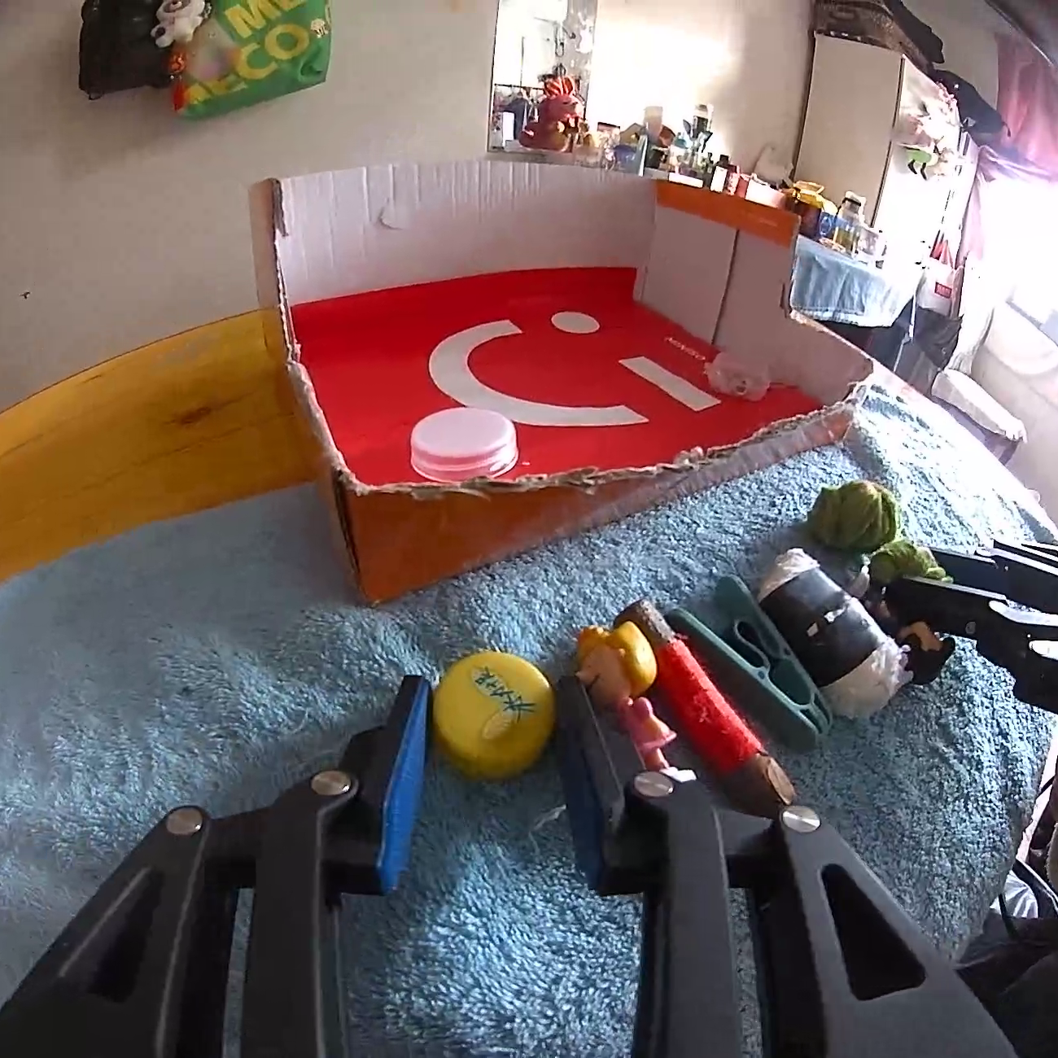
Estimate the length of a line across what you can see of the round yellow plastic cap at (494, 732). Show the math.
True size ≈ 3.1 cm
Opposite edges: (494, 650), (494, 780)
Size in the image = 780 − 650 = 130 px
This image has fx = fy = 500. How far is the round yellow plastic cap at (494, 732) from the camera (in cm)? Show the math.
Depth = focal length × true size ÷ size in the image = 500 × 3.1 ÷ 130 = 11.9 cm
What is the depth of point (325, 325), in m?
0.249
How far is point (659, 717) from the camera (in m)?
0.122
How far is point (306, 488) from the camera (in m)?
0.180
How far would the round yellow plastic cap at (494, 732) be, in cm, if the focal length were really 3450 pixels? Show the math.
Depth = focal length × true size ÷ size in the image = 3450 × 3.1 ÷ 130 = 82.3 cm
